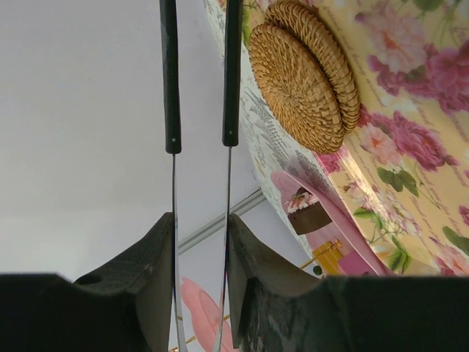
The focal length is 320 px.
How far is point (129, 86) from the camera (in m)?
0.448
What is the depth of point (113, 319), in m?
0.050
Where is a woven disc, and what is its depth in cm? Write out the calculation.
Location: (292, 82)
Edges: (258, 25), (332, 152)
Span in pixels = sqrt((332 - 258)**2 + (152 - 25)**2) = 147 px
Physical span ~ 10.2 cm
Distance from the camera = focal length * physical span / span in pixels = 320 * 10.2 / 147 = 22.2 cm
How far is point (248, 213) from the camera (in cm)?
98.8
